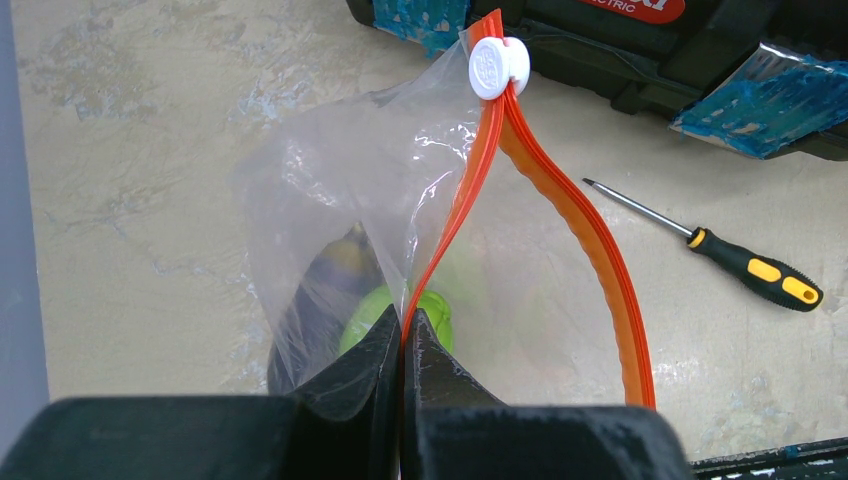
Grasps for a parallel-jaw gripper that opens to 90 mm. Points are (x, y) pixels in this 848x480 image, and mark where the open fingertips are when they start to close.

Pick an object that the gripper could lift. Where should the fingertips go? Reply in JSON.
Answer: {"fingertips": [[724, 290], [753, 242]]}

